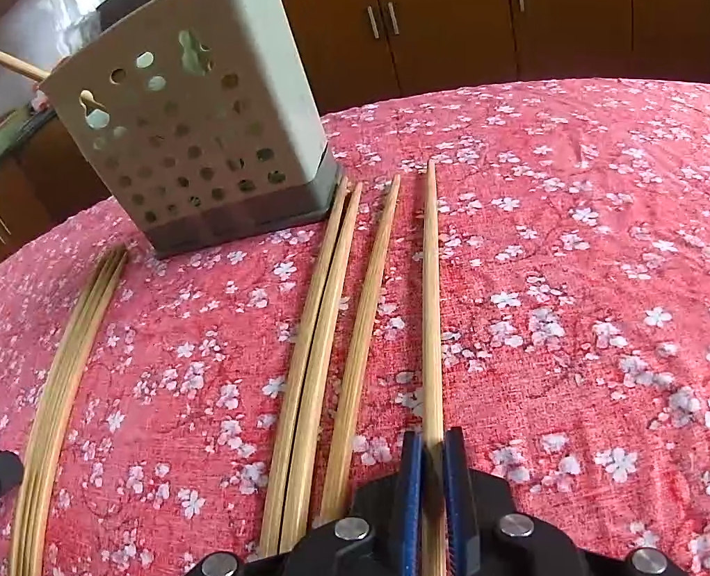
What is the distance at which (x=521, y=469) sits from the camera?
10.8cm

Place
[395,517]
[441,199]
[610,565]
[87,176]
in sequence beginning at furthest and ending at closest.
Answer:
[87,176] > [441,199] > [395,517] > [610,565]

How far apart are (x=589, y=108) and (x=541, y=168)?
93 millimetres

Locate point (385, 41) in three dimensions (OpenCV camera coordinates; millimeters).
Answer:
(58, -732, 1121)

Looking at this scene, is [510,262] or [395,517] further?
[510,262]

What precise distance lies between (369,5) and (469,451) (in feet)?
4.146

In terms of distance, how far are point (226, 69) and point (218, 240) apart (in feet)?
0.342

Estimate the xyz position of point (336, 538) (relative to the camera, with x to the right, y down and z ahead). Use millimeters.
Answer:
(-5, 46, 71)

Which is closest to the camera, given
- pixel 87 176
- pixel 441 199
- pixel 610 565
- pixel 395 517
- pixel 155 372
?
pixel 610 565

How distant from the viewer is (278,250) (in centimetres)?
22.0

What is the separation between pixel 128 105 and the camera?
17.9 cm

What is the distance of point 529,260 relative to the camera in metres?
0.164

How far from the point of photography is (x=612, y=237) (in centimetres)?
15.8

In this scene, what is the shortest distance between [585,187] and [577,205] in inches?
0.65

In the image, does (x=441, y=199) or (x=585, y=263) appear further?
(x=441, y=199)

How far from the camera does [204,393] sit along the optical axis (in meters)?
0.168

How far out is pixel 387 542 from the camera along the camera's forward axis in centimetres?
7.1

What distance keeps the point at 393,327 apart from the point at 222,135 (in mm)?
125

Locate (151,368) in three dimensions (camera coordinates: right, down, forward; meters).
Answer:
(-0.100, 0.035, 0.189)

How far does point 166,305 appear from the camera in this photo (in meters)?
0.223

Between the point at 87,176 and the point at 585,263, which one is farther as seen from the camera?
the point at 87,176

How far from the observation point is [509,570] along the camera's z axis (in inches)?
2.37

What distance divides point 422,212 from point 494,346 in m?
0.088
